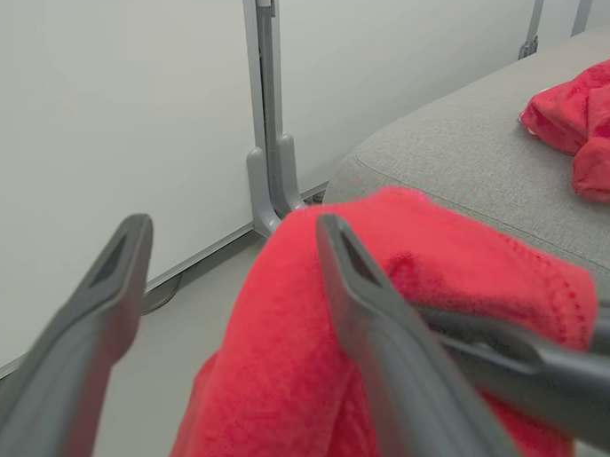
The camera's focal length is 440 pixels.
<question>From the camera's point of view, how much farther is the spot at pixel (x=285, y=114) than the bright red soft fabric garment seen at (x=266, y=405)?</question>
<answer>Roughly 760 mm</answer>
<question>What's the camera's distance to the spot at pixel (x=27, y=199)?</question>
<answer>Roughly 554 mm</answer>
<question>If you stretched a string from the spot at pixel (x=505, y=172) straight to the bright red soft fabric garment seen at (x=266, y=405), how long would it be?</question>
<answer>Roughly 479 mm</answer>
<question>Am I right that the spot at pixel (x=190, y=42) is closer to the camera than the spot at pixel (x=440, y=31), or not? (Y/N)</question>
<answer>Y</answer>
<question>Measure how far the spot at pixel (x=440, y=31) and the spot at pixel (x=27, y=199) are from each other.</question>
<answer>Roughly 1009 mm</answer>
<question>What depth would a depth sensor at the camera report for the spot at pixel (x=505, y=172)?</question>
<answer>Roughly 497 mm</answer>
<question>I'd like to know the distance between the spot at pixel (x=217, y=241) and the spot at pixel (x=285, y=114).</question>
<answer>Roughly 287 mm</answer>
